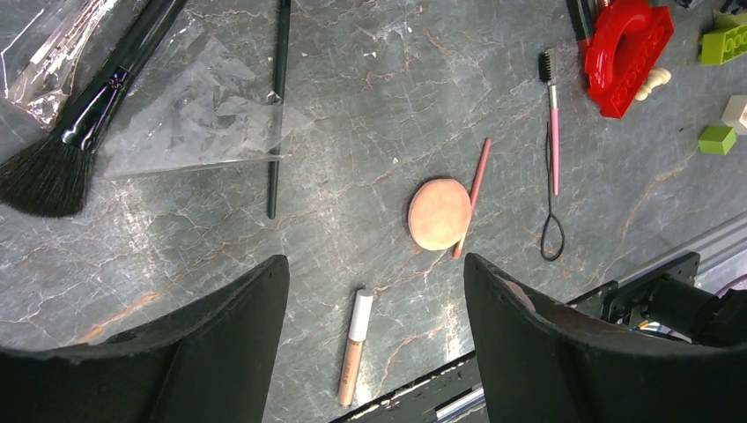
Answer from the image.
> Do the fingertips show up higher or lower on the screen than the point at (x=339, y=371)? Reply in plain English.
In the image, the fingertips appear higher than the point at (x=339, y=371).
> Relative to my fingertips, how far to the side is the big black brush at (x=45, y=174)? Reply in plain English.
For the big black brush at (x=45, y=174): 0.156 meters left.
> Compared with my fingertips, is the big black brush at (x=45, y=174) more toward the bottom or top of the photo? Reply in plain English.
The big black brush at (x=45, y=174) is closer to the top edge than the fingertips.
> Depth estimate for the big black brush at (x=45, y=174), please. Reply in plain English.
I'd say 0.178 meters.
